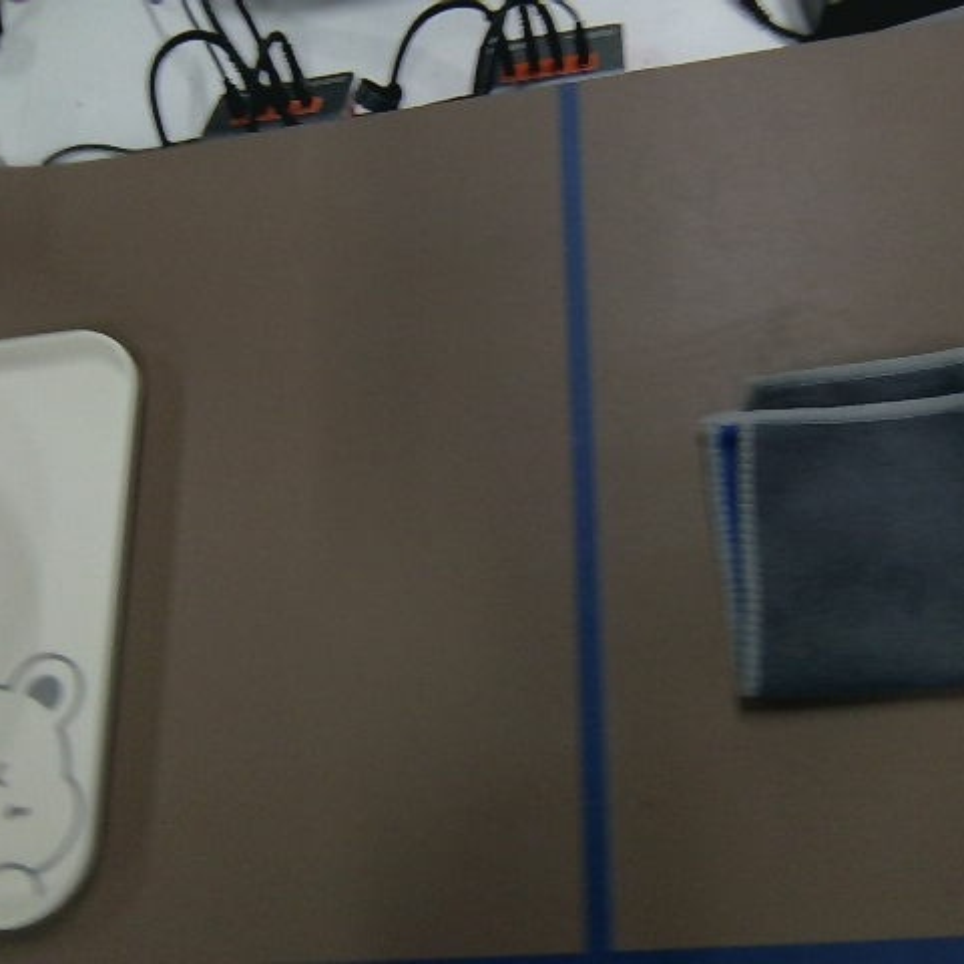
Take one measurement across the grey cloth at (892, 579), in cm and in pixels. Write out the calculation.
Physical span: about 11.4 cm
Edge pixels: (875, 404), (904, 692)
Span in pixels = sqrt((904 - 875)^2 + (692 - 404)^2) = 289 px
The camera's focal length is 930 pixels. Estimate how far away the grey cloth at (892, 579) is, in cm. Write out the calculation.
Depth = focal length * physical span / span in pixels = 930 * 11.4 / 289 = 36.7 cm
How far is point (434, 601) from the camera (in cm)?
39.6
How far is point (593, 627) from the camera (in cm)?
38.1
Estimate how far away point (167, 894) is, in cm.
38.1
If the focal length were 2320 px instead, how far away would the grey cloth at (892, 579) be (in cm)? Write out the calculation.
Depth = focal length * physical span / span in pixels = 2320 * 11.4 / 289 = 91.5 cm
